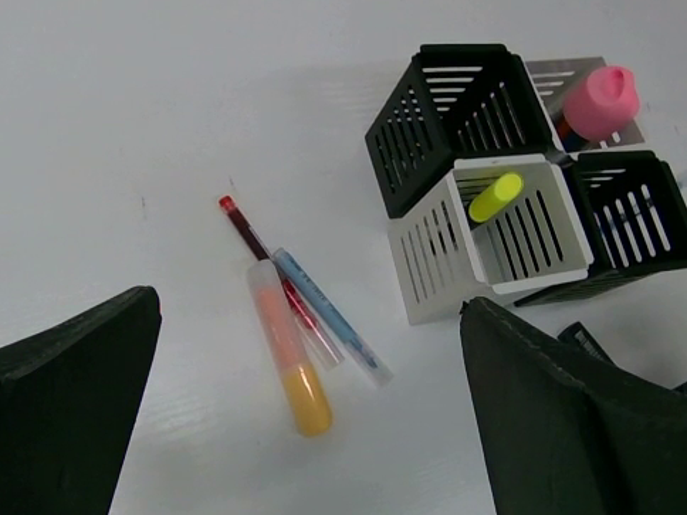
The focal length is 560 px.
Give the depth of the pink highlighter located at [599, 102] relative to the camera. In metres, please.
The pink highlighter located at [599, 102] sits about 0.368 m away.
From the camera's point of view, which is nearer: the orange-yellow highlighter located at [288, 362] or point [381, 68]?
The orange-yellow highlighter located at [288, 362], by the look of it.
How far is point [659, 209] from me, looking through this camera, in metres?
Depth: 0.396 m.
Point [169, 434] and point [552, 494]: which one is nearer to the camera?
Going with point [552, 494].
